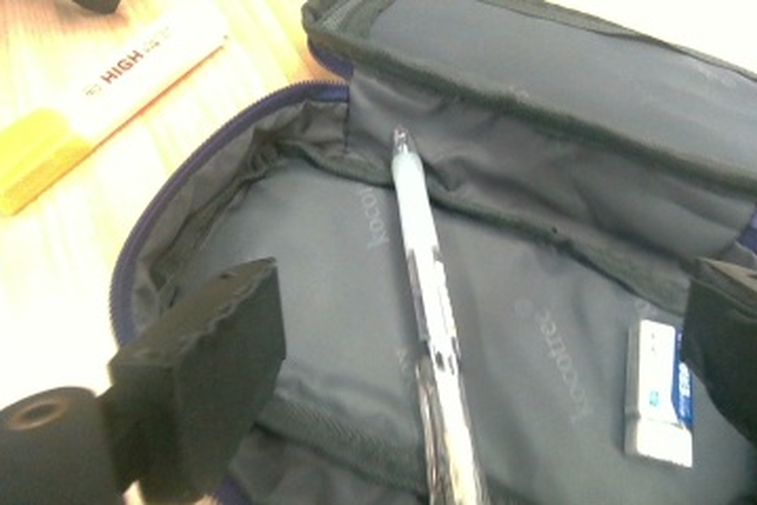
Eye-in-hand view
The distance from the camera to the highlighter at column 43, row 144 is 0.177 m.
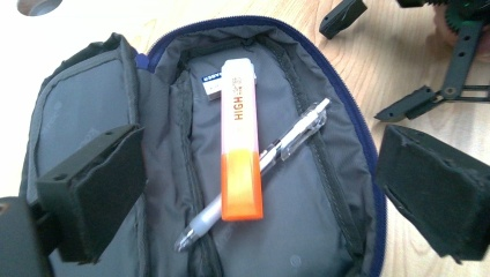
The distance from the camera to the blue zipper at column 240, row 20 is 0.197 m.
